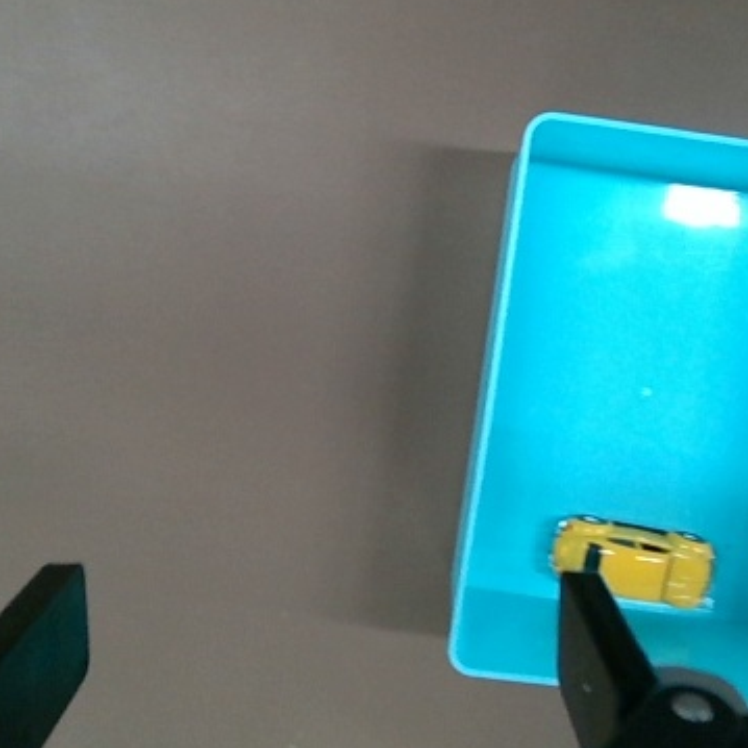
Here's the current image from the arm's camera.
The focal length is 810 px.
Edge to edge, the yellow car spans 0.047m.
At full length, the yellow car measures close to 0.107m.
